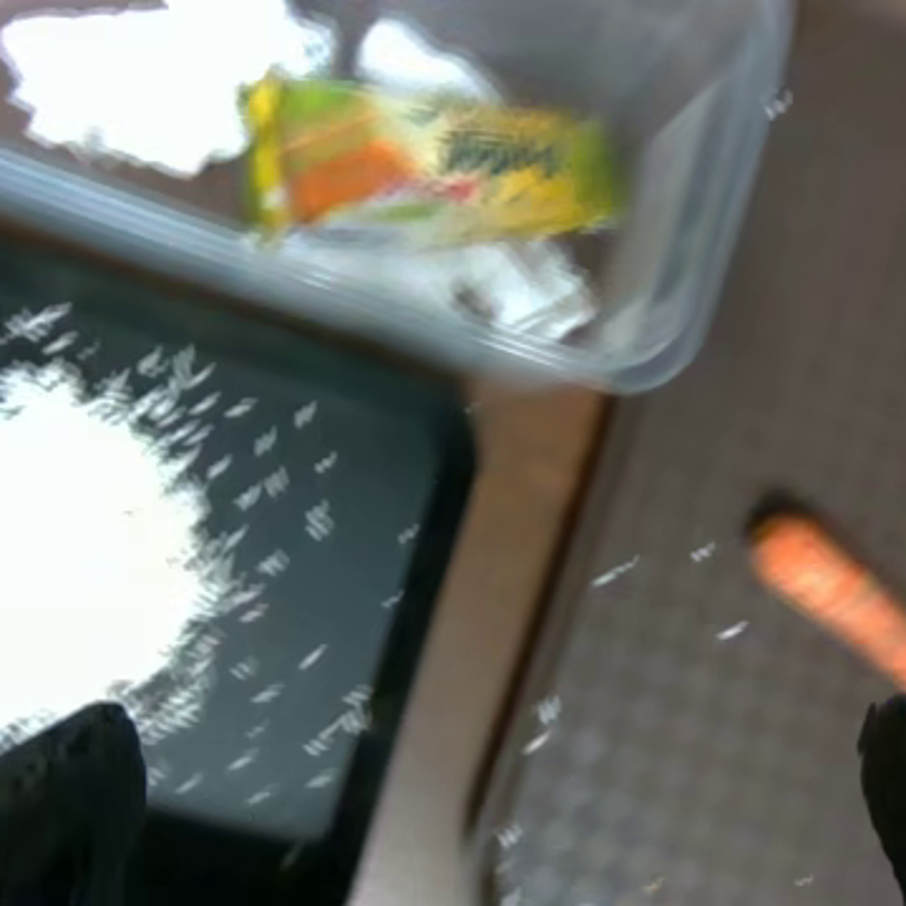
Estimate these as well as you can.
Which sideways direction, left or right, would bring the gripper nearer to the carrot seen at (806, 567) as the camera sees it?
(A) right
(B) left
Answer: (A) right
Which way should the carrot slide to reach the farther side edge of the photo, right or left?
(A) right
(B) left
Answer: (B) left
